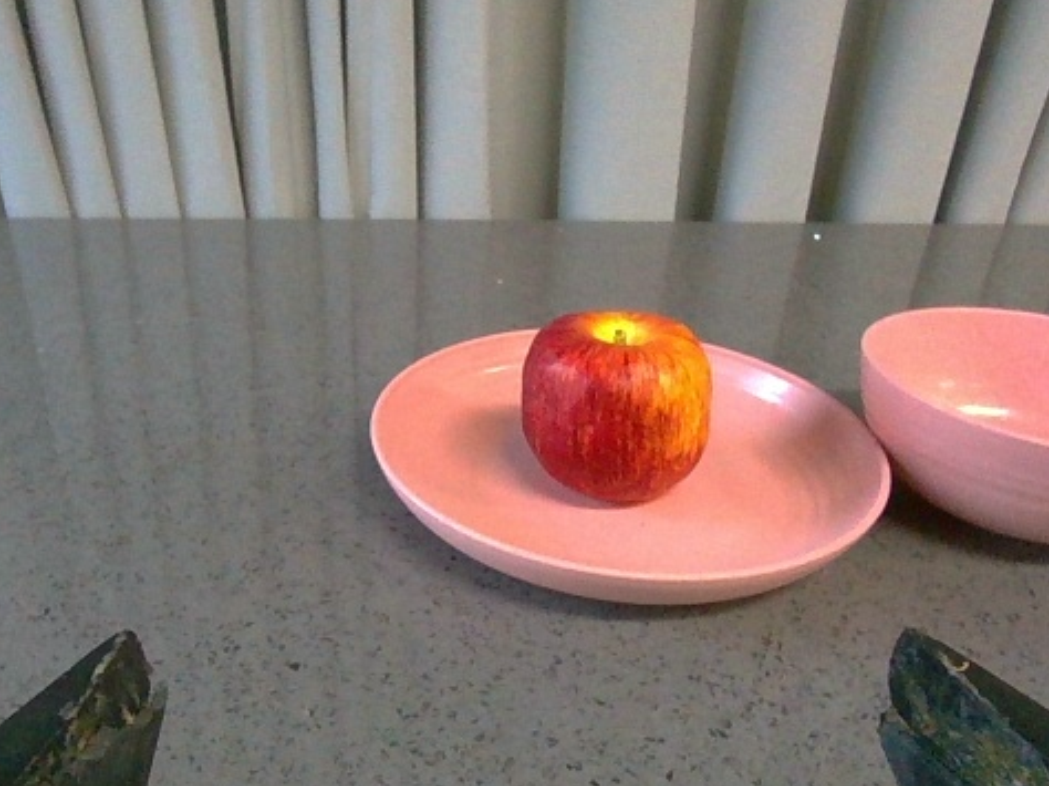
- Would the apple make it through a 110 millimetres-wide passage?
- Yep.
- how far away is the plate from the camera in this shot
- 353 millimetres.
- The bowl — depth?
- 385 millimetres.
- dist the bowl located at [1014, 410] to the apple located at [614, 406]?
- 216 millimetres.
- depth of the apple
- 296 millimetres.
